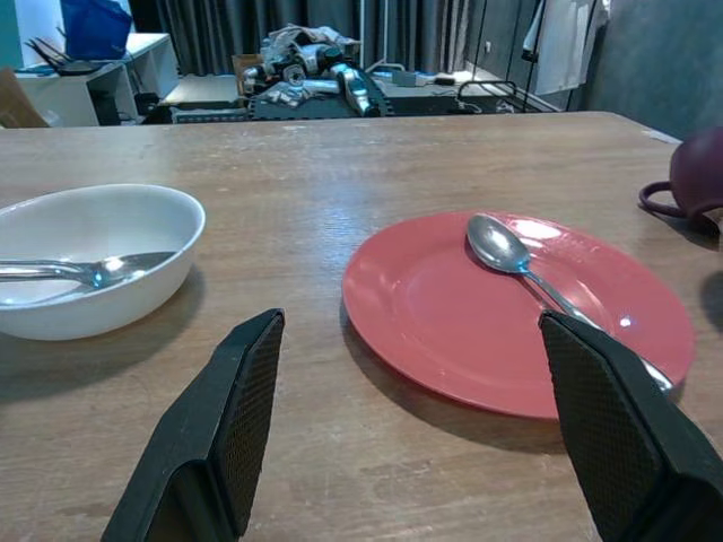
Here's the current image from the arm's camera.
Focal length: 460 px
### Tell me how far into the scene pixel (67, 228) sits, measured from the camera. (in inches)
about 12.4 in

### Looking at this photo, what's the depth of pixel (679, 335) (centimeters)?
about 24.2 cm

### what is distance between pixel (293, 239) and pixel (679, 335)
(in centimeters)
about 25.5 cm

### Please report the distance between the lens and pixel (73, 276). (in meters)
about 0.279 m

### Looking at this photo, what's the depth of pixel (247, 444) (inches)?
about 3.1 in

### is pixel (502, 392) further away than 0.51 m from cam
no

